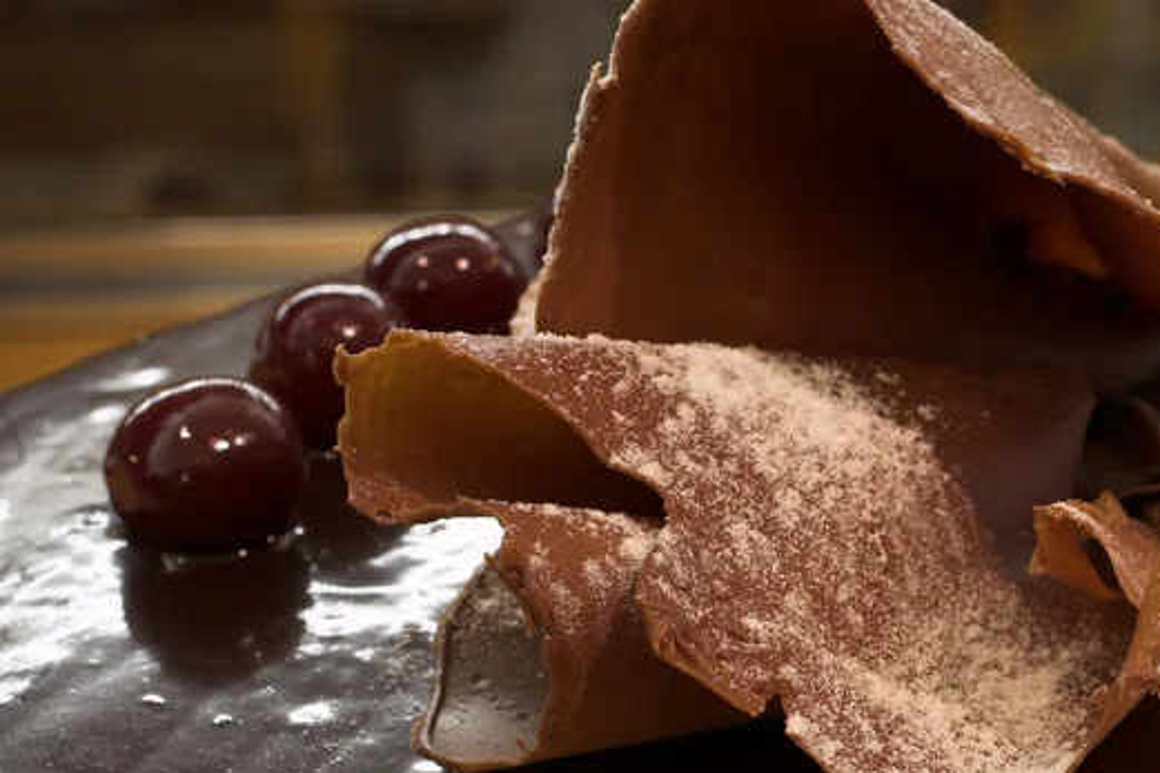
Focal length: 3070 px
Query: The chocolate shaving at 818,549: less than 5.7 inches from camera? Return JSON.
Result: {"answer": false}
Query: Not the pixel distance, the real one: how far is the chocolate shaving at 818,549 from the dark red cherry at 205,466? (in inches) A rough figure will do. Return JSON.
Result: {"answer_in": 3}
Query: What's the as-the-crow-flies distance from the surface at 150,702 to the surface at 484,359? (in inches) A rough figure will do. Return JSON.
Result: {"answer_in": 2}
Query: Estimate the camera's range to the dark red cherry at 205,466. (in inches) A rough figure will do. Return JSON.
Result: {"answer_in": 12}
